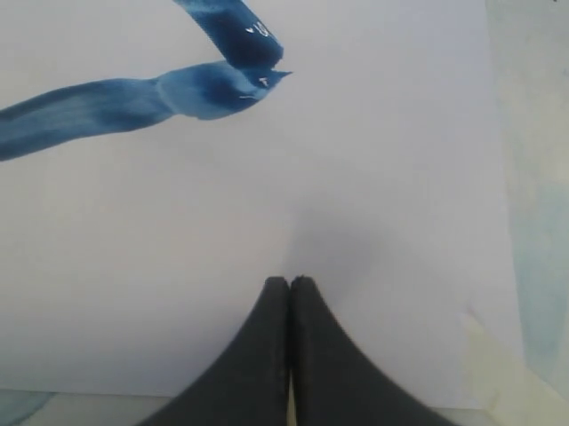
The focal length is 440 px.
Along the viewing direction, how far away is the point at 186,101?
(A) 28.2 cm
(B) 14.6 cm
(B) 14.6 cm
What depth would a depth sensor at the camera report for the point at 493,159?
(A) 16.8 cm
(B) 73.6 cm
(C) 35.2 cm
(A) 16.8 cm
Which is farther out, the point at 332,120 or the point at 71,180?
(A) the point at 71,180
(B) the point at 332,120
(B) the point at 332,120
how far away is the point at 186,101 from the point at 71,180
(A) 16.7 cm
(B) 4.3 cm
(C) 8.5 cm
(B) 4.3 cm
How far back from the lens is the point at 465,407?
(A) 19.1 cm
(B) 9.5 cm
(C) 13.4 cm
(D) 27.1 cm
(C) 13.4 cm
From this vantage point, how far off is the point at 352,182?
(A) 15.1 cm
(B) 23.9 cm
(A) 15.1 cm
